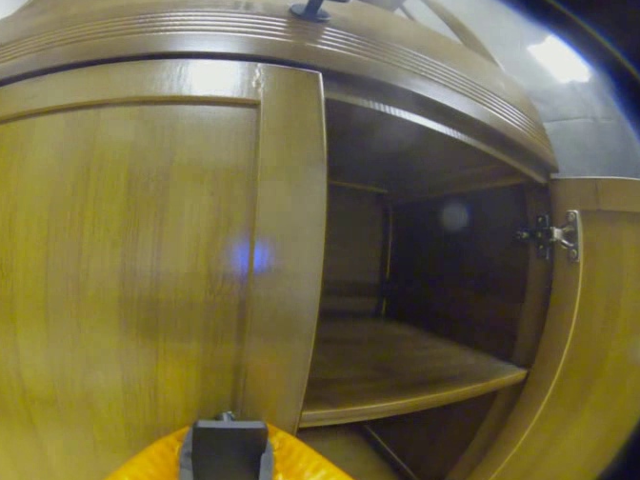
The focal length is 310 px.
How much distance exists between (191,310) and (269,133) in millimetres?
122

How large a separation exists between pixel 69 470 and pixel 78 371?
0.356 feet

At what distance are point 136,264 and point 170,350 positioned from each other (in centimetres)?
5.8

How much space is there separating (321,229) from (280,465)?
0.444 feet

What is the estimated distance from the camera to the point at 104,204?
131 mm

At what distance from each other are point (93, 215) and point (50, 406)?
0.481ft

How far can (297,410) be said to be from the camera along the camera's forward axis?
156 mm

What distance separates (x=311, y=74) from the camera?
18.1cm

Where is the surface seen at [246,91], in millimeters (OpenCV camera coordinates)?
(-36, -105, 165)

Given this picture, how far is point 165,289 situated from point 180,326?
0.081ft

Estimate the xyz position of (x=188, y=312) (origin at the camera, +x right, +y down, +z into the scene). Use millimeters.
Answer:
(-68, 43, 144)

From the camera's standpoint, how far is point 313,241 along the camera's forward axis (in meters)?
0.17

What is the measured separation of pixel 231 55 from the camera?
0.17 meters

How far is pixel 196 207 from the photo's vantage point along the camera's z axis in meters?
0.15

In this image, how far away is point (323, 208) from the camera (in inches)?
6.76

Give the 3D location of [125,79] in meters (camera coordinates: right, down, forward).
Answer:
(-0.107, -0.124, 0.140)

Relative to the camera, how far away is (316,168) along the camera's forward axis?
17.3cm

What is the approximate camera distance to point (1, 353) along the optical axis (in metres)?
0.10
